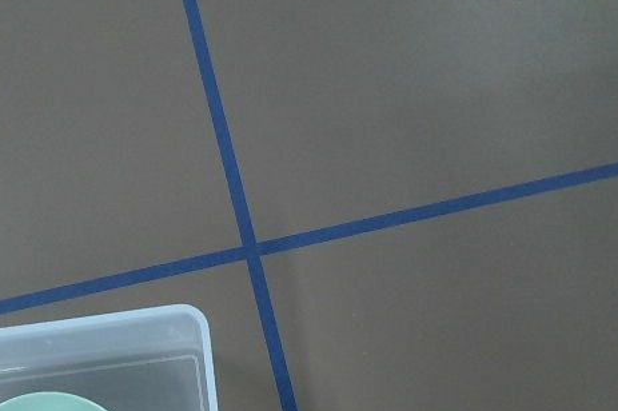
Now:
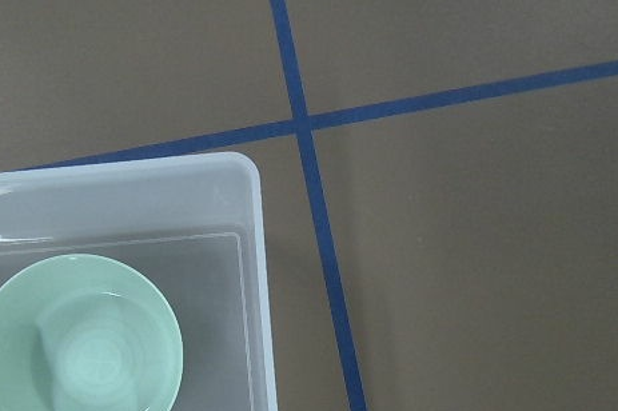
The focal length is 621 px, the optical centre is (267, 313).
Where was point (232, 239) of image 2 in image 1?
[191, 361]
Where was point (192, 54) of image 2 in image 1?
[147, 190]
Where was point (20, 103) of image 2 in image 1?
out of view
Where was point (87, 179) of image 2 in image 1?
[50, 331]
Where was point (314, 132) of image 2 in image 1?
[262, 258]
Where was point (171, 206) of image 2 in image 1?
[131, 340]
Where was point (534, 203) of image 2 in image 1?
[466, 315]
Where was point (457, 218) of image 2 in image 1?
[397, 332]
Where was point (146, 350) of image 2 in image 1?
out of view
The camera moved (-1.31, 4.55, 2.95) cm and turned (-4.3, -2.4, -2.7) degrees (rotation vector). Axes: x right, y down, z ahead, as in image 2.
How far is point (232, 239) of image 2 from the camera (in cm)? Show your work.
Same point in image 1: (191, 361)
Lens distortion: small
Without the rotation = (191, 361) rotated by (4.3, 2.4, 2.7) degrees = (216, 311)
Disparity in y = 311 - 239 = 72 px
Pixels from centre = 311 - 313 = -2 px
Depth = (focal length × move down - pixels from centre × move ahead) / disparity = (621 × 4.55 - (-2) × 2.95) / 72 = (2825.55 - (-5.9)) / 72 = 2831.45 / 72 = 39.3 cm
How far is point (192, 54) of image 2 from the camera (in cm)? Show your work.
Same point in image 1: (147, 190)
Lens distortion: small
Without the rotation = (147, 190) rotated by (4.3, 2.4, 2.7) degrees = (179, 137)
Disparity in y = 137 - 54 = 83 px
Pixels from centre = 137 - 313 = -176 px
Depth = (focal length × move down - pixels from centre × move ahead) / disparity = (621 × 4.55 - (-176) × 2.95) / 83 = (2825.55 - (-519.2)) / 83 = 3344.75 / 83 = 40.3 cm
